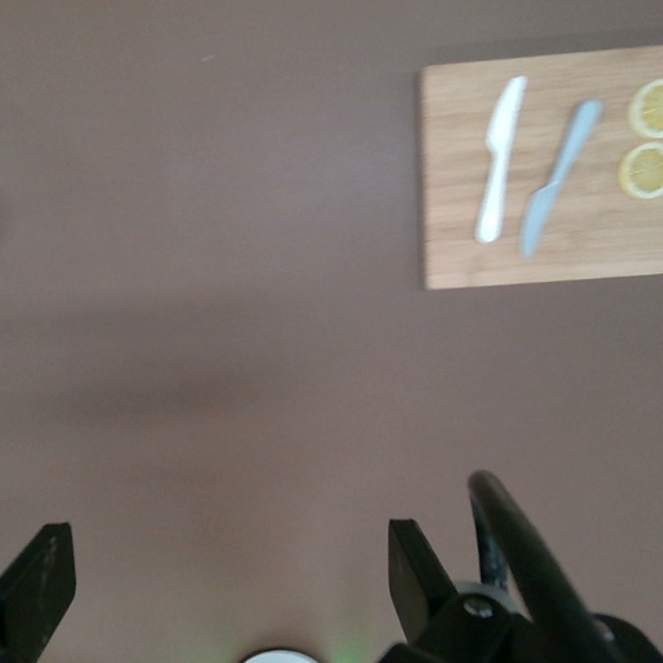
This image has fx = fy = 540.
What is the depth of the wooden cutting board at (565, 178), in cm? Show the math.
Actual size ≈ 23.6 cm
Opposite edges: (557, 56), (572, 278)
Size in pixels = √((572 - 557)² + (278 - 56)²) = 223 px
Distance from the camera = focal length · actual size / size in pixels = 540 · 23.6 / 223 = 57.1 cm
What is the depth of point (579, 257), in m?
0.596
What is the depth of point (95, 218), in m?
0.614
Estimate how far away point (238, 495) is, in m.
0.675
